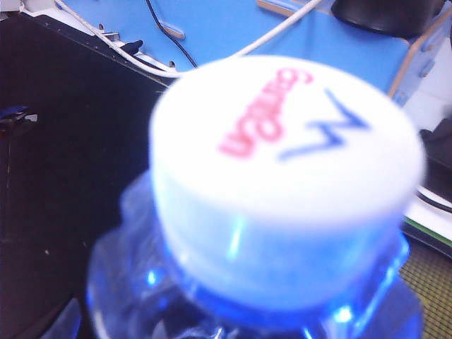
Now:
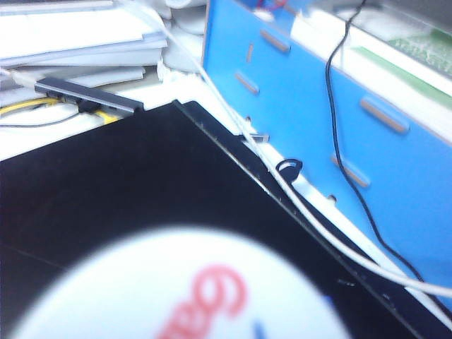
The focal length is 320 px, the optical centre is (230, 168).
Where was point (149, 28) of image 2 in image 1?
out of view
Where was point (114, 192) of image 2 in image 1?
out of view
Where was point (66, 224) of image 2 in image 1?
out of view
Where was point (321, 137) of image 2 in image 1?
[144, 10]
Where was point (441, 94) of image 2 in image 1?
out of view
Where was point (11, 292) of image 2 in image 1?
out of view
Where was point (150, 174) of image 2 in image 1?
[0, 59]
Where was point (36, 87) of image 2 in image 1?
out of view
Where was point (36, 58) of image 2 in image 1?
out of view
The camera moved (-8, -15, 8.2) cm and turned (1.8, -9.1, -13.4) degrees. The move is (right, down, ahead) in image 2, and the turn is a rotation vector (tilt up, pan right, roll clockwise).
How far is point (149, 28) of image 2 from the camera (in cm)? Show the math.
Same point in image 1: out of view, so can't triangulate
Depth ≈ 48.0 cm
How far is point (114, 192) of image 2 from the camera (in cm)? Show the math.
Same point in image 1: out of view, so can't triangulate
Depth ≈ 26.1 cm
